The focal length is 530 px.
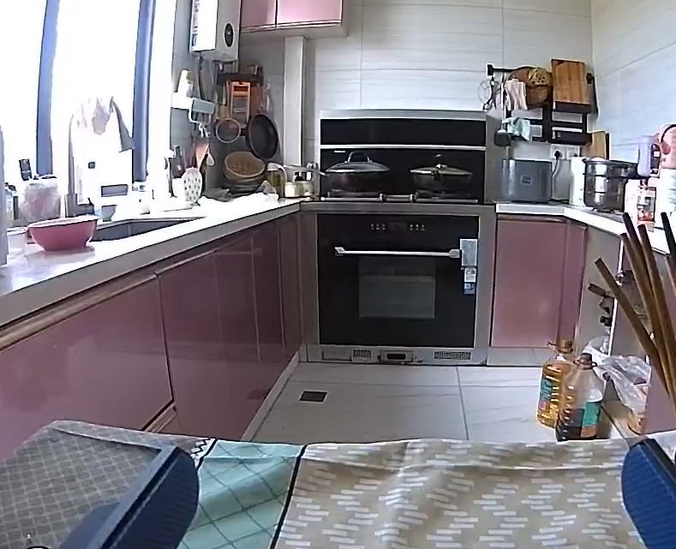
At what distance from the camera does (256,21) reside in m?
2.630

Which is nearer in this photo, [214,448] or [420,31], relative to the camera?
[214,448]

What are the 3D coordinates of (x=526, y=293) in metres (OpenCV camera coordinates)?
(0.898, 0.086, 2.412)

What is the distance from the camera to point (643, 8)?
1857mm

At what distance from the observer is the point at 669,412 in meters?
1.209

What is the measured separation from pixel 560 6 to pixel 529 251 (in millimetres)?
1554

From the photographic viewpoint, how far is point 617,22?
220.1cm

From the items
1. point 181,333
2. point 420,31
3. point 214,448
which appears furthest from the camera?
point 420,31

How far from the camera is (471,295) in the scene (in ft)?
8.052

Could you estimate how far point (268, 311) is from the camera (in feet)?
6.831

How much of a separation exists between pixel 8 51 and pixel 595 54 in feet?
9.385

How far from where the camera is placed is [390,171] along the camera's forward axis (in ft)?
8.720

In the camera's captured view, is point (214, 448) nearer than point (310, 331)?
Yes

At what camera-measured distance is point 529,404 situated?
207.9 centimetres

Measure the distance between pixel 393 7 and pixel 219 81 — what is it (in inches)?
42.22

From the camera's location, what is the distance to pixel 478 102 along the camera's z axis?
279.7cm

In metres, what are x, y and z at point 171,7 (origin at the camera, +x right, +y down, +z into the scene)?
(-0.824, -1.264, 2.200)

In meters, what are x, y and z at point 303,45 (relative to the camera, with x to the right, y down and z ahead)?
(-0.225, -1.306, 2.828)

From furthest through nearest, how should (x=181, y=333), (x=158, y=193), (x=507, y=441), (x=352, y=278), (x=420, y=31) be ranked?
1. (x=420, y=31)
2. (x=352, y=278)
3. (x=158, y=193)
4. (x=507, y=441)
5. (x=181, y=333)

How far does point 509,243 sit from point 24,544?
2.342 meters

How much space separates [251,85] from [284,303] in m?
1.339

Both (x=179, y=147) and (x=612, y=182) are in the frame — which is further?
(x=179, y=147)

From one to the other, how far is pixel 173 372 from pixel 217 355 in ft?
1.037
